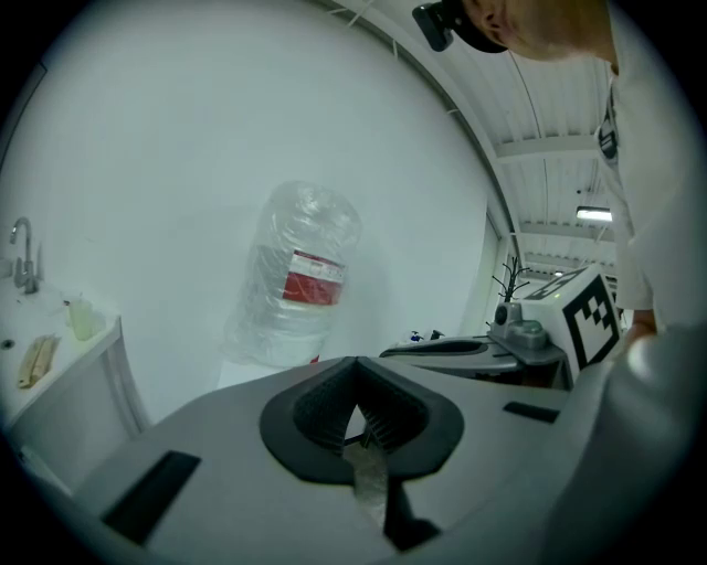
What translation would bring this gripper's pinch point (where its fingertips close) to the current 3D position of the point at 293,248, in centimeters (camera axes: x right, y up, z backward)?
(-12.6, 11.6, -20.0)

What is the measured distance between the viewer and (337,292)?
0.404 metres

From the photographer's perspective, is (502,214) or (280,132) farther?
(502,214)

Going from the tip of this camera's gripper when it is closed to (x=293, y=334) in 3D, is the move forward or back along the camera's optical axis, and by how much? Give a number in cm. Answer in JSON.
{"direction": "forward", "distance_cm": 22.3}

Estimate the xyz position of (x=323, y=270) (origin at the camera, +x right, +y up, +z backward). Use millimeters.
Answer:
(-65, 21, -342)

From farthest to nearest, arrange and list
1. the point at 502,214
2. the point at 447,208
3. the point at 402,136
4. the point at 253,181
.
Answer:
the point at 502,214, the point at 447,208, the point at 402,136, the point at 253,181

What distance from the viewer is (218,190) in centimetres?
38.9

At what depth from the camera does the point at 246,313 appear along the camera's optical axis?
0.314 meters

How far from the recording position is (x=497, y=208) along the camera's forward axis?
172.5 centimetres

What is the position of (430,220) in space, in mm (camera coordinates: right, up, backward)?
(451, 362, -907)

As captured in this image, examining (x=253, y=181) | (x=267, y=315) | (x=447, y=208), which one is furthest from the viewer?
(x=447, y=208)

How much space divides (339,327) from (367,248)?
1.149ft

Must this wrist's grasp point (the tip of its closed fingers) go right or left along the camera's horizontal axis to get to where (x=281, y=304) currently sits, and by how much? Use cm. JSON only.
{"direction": "left", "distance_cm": 15.2}

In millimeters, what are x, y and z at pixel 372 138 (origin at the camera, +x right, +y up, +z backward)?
(86, 657, -626)

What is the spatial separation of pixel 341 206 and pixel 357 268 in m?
0.351

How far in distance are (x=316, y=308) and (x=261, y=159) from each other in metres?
0.518

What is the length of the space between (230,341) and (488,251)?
2900 millimetres

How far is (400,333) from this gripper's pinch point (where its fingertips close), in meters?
0.870

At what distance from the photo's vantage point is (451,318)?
1.244m

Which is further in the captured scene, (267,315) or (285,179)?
(285,179)

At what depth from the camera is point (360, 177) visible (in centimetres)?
62.9

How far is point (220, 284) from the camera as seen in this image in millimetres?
433

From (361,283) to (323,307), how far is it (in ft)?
1.183

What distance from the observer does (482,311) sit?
7.144ft

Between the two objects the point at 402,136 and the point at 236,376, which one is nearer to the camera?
the point at 236,376

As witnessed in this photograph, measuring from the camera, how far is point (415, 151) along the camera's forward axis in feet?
2.557

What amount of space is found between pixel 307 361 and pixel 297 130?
76.0 centimetres
